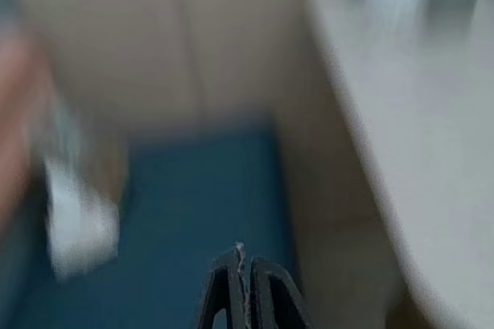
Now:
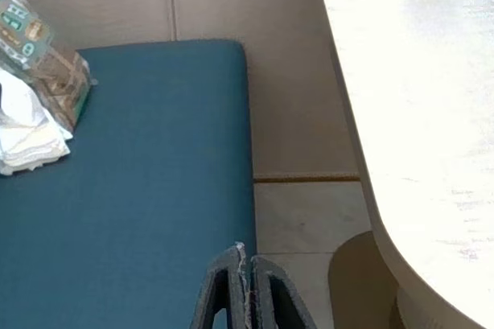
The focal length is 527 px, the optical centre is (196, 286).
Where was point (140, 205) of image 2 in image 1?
[188, 292]
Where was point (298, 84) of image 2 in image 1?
[327, 157]
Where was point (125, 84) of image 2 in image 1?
[163, 181]
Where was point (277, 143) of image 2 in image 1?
[315, 214]
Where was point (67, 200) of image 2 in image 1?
[119, 295]
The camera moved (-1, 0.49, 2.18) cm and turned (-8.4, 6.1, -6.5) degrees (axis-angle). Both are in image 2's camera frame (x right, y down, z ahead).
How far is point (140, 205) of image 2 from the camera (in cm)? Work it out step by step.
Match in image 1: (188, 292)
Lens distortion: small
With the camera's turn undone = (188, 292) rotated by (8.4, -6.1, 6.5) degrees = (135, 210)
Disparity in x = 135 - 140 = -5 px, too small to triangulate
Estimated depth ≈ 92.2 cm
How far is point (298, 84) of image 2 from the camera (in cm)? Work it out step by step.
Match in image 1: (327, 157)
Lens distortion: small
With the camera's turn undone = (327, 157) rotated by (8.4, -6.1, 6.5) degrees = (292, 89)
Disparity in x = 292 - 298 = -6 px, too small to triangulate
Estimated depth ≈ 151.9 cm
